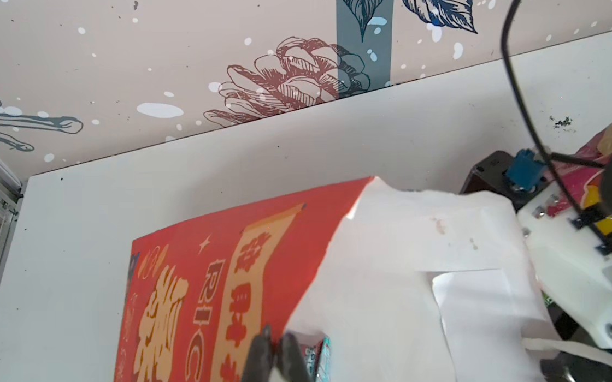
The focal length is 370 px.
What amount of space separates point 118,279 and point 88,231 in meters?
0.089

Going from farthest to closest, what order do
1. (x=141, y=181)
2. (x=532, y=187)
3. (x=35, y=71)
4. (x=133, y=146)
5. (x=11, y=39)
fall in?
1. (x=133, y=146)
2. (x=141, y=181)
3. (x=35, y=71)
4. (x=11, y=39)
5. (x=532, y=187)

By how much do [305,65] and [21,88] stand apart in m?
0.393

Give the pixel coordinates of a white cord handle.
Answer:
(590, 354)

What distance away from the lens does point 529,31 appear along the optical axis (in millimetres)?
609

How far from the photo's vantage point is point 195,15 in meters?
0.437

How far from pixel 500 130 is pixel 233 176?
380 millimetres

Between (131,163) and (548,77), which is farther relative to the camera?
(548,77)

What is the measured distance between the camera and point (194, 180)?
1.702 feet

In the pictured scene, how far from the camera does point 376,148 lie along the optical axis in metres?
0.532

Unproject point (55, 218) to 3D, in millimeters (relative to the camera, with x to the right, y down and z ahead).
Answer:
(-354, 35, 496)

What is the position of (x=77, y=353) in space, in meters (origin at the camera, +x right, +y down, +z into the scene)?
(-0.254, 0.165, 0.408)

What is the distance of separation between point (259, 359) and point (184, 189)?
0.458 m

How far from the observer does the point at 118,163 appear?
54.1 cm

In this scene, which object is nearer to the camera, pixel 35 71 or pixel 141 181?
pixel 35 71

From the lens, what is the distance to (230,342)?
11.2 centimetres

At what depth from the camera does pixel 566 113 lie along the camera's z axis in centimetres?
54.7

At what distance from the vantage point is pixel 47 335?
0.418 metres
